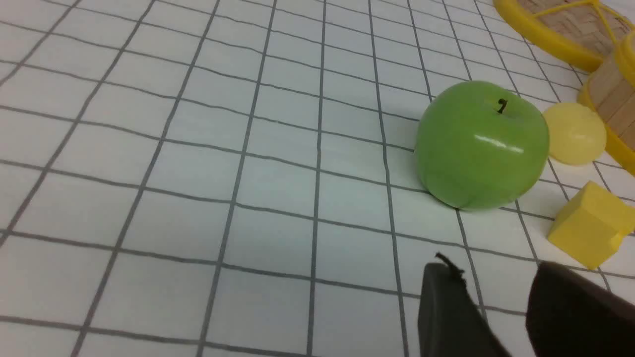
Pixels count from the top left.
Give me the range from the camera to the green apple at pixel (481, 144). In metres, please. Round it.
The depth is 0.25 metres.

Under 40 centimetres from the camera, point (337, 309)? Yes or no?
Yes.

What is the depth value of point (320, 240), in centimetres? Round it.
I'd say 24 centimetres.

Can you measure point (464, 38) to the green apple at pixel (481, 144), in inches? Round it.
It comes to 11 inches.

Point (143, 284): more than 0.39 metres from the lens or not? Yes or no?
No.

